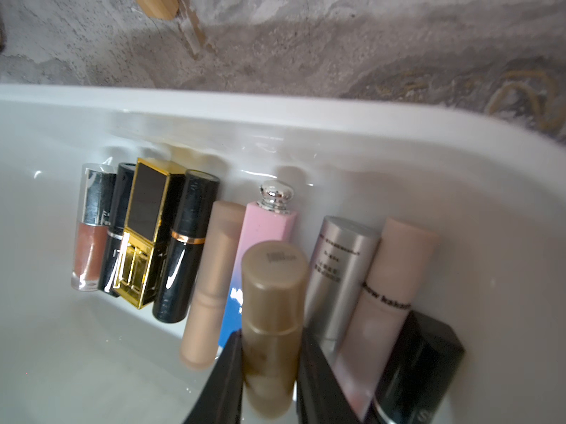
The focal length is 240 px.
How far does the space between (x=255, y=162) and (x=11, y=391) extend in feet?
0.597

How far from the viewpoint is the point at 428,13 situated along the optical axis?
0.096 meters

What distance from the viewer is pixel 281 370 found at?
0.078 meters

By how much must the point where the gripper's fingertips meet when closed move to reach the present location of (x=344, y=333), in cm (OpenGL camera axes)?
(2.9, 0.3, -0.4)

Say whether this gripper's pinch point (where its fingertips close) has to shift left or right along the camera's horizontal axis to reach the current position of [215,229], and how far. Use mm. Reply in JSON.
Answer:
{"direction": "left", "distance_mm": 29}

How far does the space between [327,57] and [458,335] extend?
12.5cm

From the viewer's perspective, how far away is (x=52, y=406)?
0.424ft

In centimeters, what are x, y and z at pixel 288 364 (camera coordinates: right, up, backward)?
(0.1, -4.7, -7.9)

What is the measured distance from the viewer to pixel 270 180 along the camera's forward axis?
119 millimetres

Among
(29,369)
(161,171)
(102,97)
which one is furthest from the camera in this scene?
(29,369)

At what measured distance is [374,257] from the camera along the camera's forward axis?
3.80 inches

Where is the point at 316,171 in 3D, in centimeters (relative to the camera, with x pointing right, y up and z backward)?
(1.5, 1.8, -11.0)

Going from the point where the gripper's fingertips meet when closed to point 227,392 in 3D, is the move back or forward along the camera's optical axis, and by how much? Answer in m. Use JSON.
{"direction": "back", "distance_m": 0.032}

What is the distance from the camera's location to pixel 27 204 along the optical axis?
12.9 centimetres

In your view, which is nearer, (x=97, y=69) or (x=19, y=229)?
(x=19, y=229)

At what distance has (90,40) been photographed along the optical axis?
154mm

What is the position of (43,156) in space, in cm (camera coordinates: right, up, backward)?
(-13.3, 2.9, -12.5)

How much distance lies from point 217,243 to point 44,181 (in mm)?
113

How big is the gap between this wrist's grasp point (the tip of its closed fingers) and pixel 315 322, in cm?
1.8

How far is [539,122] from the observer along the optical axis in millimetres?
90

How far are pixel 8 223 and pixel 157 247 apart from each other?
86 millimetres

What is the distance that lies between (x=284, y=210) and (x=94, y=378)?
166 millimetres

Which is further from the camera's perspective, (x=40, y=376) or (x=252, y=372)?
(x=40, y=376)

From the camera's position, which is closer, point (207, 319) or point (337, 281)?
point (337, 281)

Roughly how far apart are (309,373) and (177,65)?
15.6 cm

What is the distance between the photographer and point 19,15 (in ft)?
0.572

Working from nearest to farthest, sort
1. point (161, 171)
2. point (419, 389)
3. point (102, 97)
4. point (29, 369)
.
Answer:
1. point (102, 97)
2. point (419, 389)
3. point (161, 171)
4. point (29, 369)
